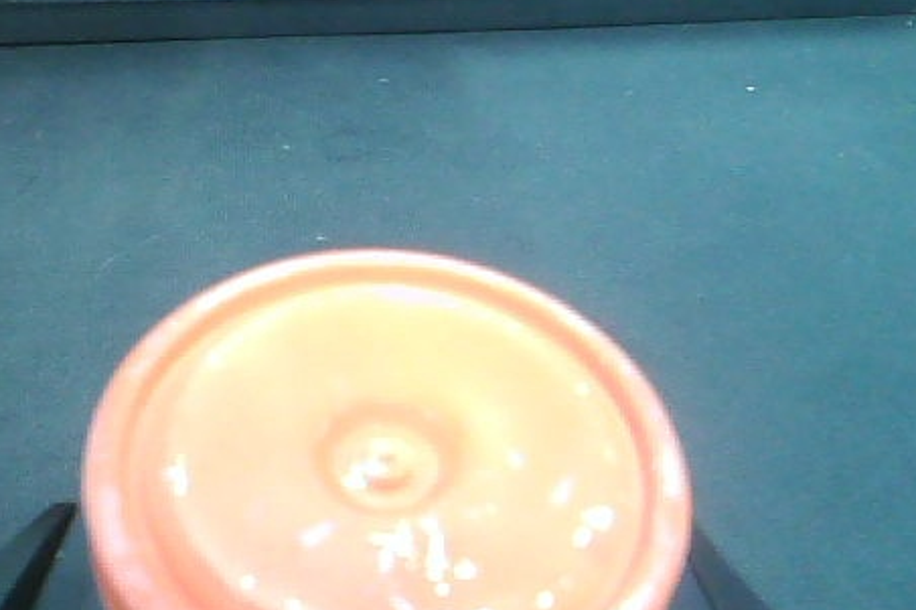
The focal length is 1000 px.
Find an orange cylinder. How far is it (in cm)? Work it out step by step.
Location: (388, 507)
Opposite edges: (90, 530), (688, 530)
Size in the image = 688 - 90 = 598 px
Physical size ≈ 5.0 cm
Depth = focal length * physical size / size in the image = 1000 * 5.0 / 598 = 8.4 cm
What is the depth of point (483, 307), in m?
0.100
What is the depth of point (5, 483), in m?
0.541
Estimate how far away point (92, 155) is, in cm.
76.8
